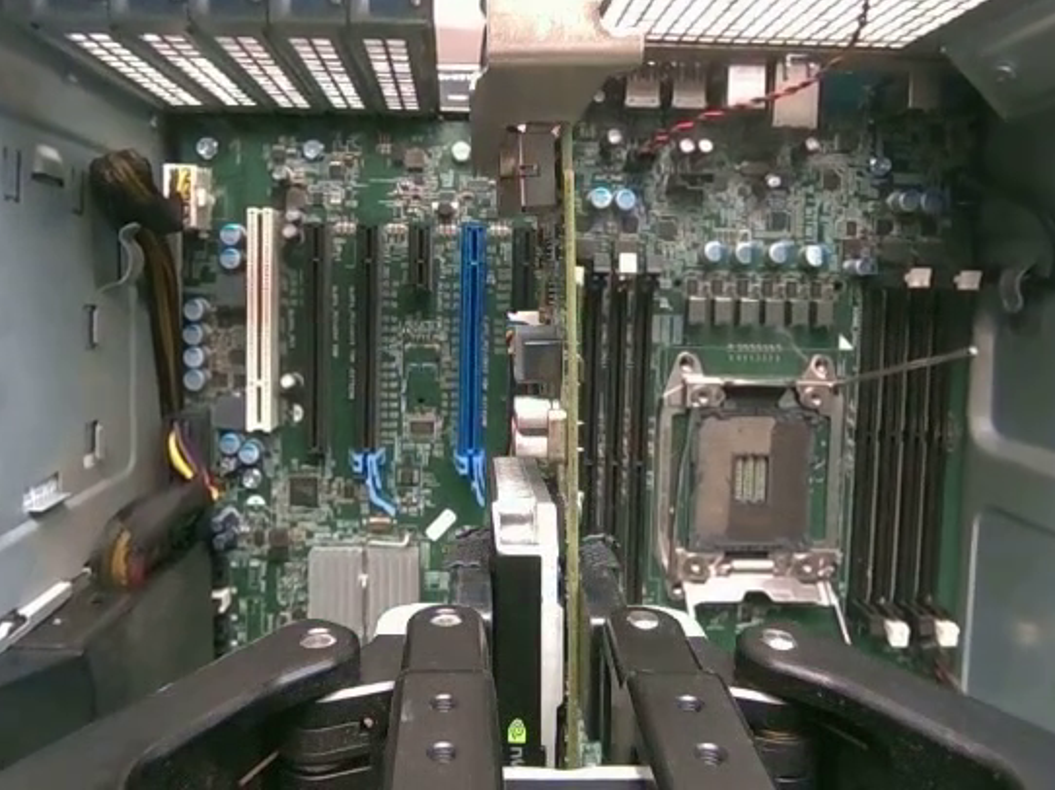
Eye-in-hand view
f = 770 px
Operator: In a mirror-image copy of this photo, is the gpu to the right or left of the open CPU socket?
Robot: Right
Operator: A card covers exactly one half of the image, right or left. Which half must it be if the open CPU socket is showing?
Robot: Left
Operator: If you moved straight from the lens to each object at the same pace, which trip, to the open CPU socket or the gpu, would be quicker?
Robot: The gpu
